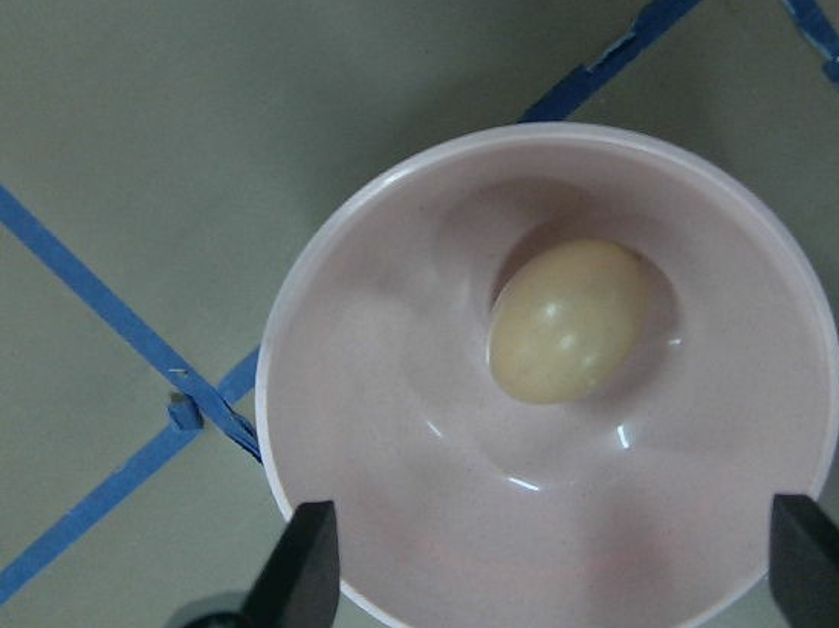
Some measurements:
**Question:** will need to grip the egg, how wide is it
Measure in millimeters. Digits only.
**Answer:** 46

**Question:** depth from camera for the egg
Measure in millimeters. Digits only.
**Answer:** 210

